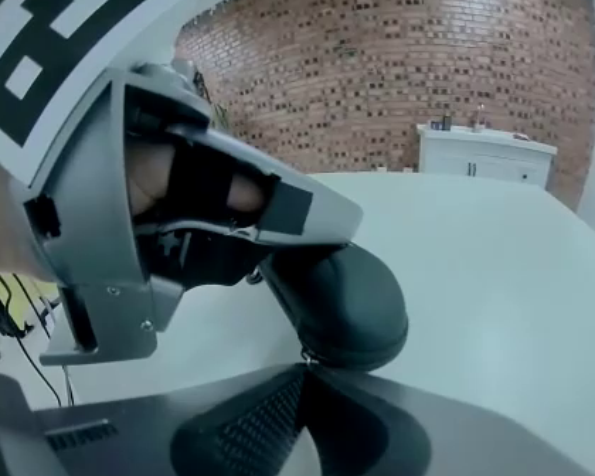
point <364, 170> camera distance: 2.0 m
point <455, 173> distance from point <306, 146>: 1.4 m
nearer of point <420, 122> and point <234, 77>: point <420, 122>
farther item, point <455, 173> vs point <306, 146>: point <306, 146>
